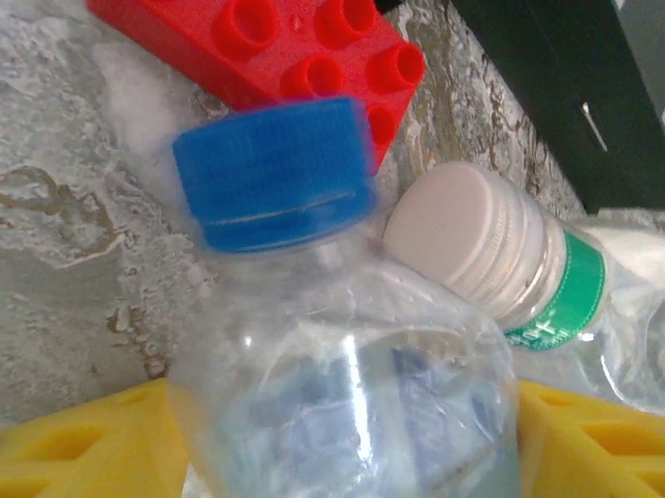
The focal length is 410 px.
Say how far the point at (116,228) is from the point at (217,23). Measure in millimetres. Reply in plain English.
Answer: As the crow flies, the point at (116,228) to the point at (217,23) is 45 millimetres.
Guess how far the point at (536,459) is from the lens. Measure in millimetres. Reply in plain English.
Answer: As far as I can tell, the point at (536,459) is 73 millimetres from the camera.
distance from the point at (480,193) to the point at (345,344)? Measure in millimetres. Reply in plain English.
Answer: The real-world distance between the point at (480,193) and the point at (345,344) is approximately 47 millimetres.
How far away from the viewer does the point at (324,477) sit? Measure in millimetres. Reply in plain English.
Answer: From where the picture was taken, the point at (324,477) is about 72 millimetres away.
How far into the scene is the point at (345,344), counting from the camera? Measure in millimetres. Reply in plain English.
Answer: Looking through the camera, the point at (345,344) is about 76 millimetres away.
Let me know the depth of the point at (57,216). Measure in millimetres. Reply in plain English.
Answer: The z-distance from the camera to the point at (57,216) is 78 millimetres.
